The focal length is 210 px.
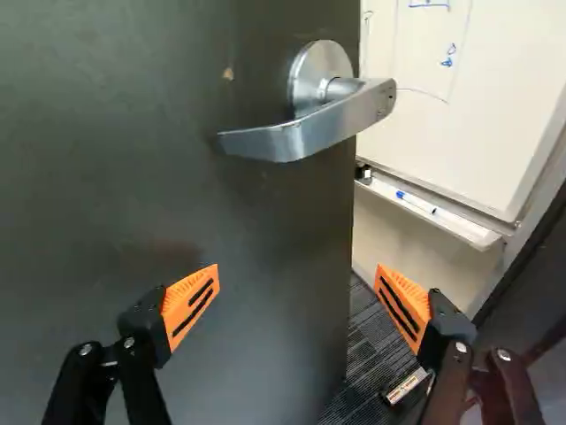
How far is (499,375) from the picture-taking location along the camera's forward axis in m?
0.09

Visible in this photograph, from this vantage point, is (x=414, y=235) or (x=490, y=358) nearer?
(x=490, y=358)

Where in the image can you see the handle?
(301, 138)

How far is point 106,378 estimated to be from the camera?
0.10 meters

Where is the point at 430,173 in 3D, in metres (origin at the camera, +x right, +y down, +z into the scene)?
(0.372, -0.127, 0.551)

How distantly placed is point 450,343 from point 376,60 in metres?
0.69

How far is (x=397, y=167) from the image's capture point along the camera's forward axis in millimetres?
637

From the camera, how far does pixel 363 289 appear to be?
3.753ft

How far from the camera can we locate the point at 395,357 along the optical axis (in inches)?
34.38

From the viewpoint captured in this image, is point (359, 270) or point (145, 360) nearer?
point (145, 360)

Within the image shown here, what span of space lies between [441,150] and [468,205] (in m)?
0.14

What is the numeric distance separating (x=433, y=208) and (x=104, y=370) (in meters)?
0.66

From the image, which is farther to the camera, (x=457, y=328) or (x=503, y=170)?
(x=503, y=170)

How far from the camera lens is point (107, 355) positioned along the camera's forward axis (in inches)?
4.03

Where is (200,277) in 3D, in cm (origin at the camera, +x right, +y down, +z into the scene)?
(-6.6, 4.2, 15.7)

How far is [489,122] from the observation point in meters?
0.40

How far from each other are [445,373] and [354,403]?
93.6 cm

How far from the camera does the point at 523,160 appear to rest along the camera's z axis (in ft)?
1.23
